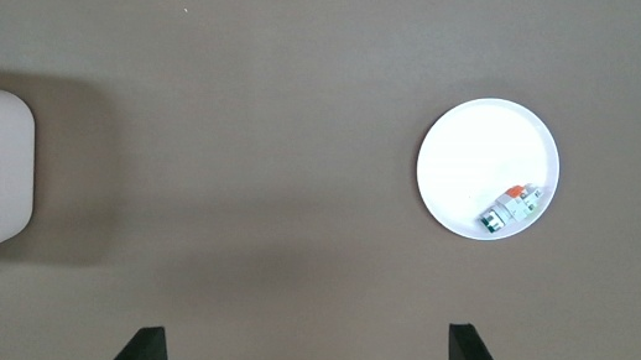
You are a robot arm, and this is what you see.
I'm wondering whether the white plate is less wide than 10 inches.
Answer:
Yes
